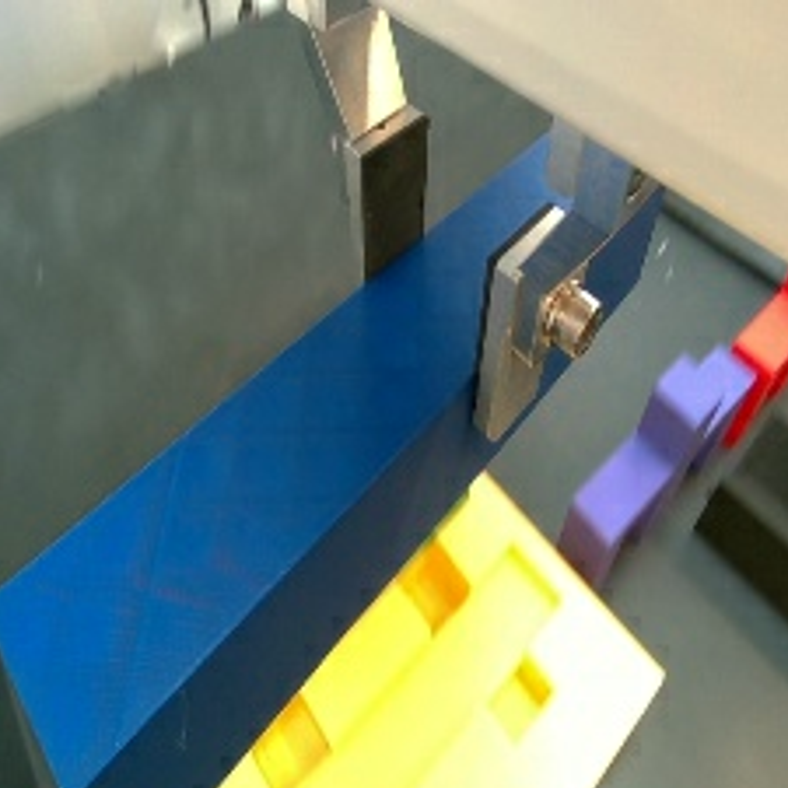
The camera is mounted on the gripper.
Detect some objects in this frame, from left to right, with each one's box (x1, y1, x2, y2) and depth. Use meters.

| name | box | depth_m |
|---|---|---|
| purple plastic block | [560, 357, 721, 588] | 0.332 |
| purple plastic block | [690, 347, 756, 469] | 0.369 |

